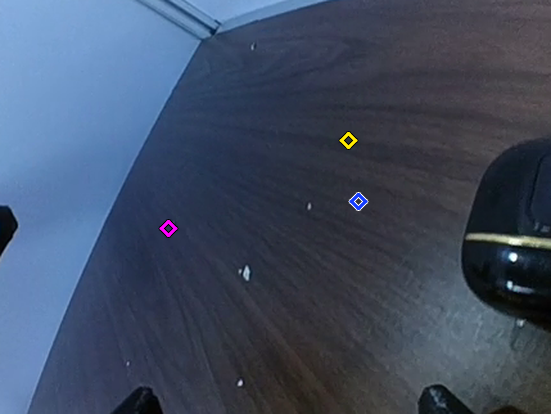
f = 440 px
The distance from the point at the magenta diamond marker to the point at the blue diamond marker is 19.5 centimeters.
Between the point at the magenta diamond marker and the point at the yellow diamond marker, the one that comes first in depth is the point at the yellow diamond marker.
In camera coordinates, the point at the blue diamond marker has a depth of 16.9 centimeters.
